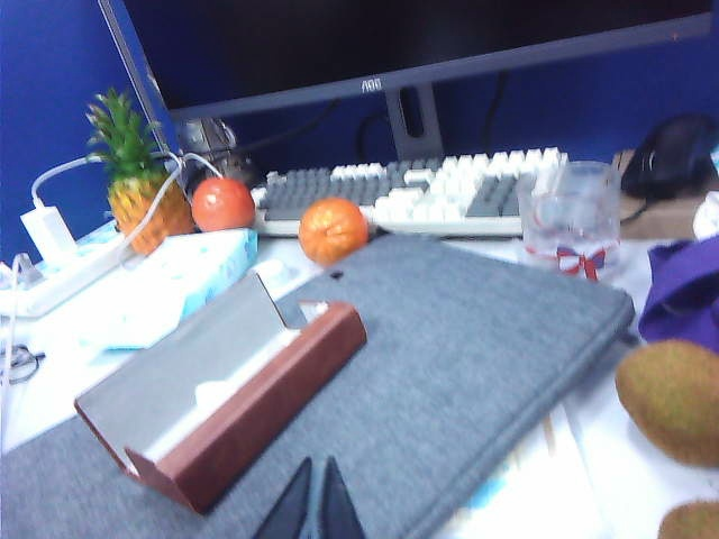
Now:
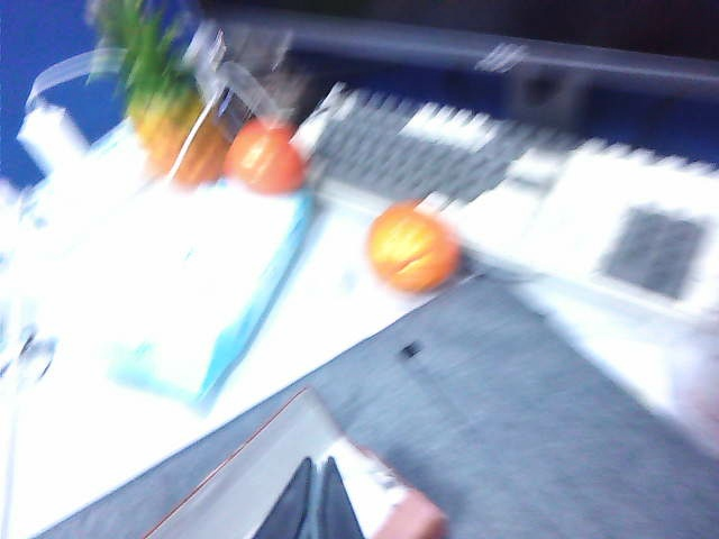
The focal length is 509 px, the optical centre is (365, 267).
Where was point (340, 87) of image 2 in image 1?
[276, 172]
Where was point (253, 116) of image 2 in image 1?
hidden
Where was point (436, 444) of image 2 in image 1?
[356, 307]
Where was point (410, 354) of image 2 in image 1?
[336, 277]
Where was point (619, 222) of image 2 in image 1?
[473, 189]
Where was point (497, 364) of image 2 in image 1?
[397, 264]
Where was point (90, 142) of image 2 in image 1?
[76, 238]
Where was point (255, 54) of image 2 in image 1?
[209, 148]
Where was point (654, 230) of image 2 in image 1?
[497, 184]
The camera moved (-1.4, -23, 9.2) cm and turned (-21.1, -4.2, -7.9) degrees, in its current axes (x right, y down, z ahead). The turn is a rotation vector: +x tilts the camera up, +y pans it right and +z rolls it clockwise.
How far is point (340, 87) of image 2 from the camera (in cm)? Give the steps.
In image 1: (276, 172)
Lens distortion: small
Without the rotation = (276, 172) rotated by (21.1, 4.2, 7.9) degrees = (334, -56)
Shift in y = -56 - 87 = -143 px
Pixels from centre = -56 - 267 = -323 px
Depth = (focal length * move down - pixels from centre * move ahead) / shift = (509 * (-23) - (-323) * 9.2) / (-143) = (-11707 - (-2971.6)) / (-143) = -8735.4 / (-143) = 61.1 cm
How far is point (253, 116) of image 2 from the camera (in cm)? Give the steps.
In image 1: hidden, so can't triangulate
Depth ~ 57.5 cm
